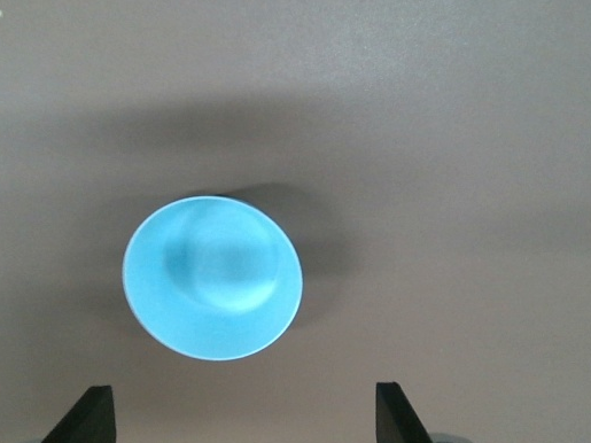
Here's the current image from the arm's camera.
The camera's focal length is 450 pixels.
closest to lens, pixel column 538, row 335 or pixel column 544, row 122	pixel column 544, row 122
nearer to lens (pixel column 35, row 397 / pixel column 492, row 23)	pixel column 492, row 23
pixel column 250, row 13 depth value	28.2 centimetres
